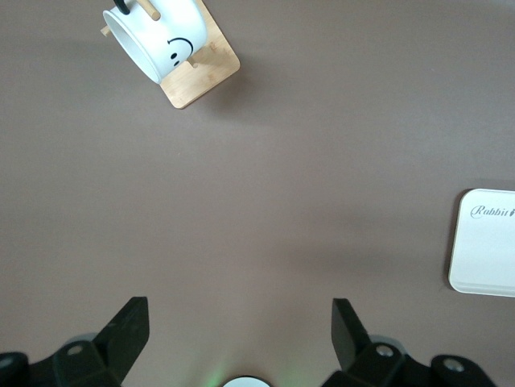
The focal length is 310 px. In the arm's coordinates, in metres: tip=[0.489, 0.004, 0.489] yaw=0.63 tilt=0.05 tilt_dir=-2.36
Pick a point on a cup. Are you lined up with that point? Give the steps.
Cup: at (158, 44)
Where the gripper would land: (267, 203)
Error right in the image ~ -0.112 m
Error up in the image ~ 0.217 m
Image right, in the arm's axes = (cos(yaw), sin(yaw)) = (cos(0.63), sin(0.63)) = (0.808, 0.589)
Image up, in the arm's axes = (-sin(yaw), cos(yaw)) = (-0.589, 0.808)
Move = error right * image right + error up * image up = -0.112 * (0.808, 0.589) + 0.217 * (-0.589, 0.808) = (-0.218, 0.109) m
New position = tip + move = (0.489, 0.004) + (-0.218, 0.109) = (0.271, 0.113) m
Distance to move = sqrt((-0.218)**2 + 0.109**2) = 0.244 m
Lined up (within 0.02 m)? 0.244 >= 0.02, so no
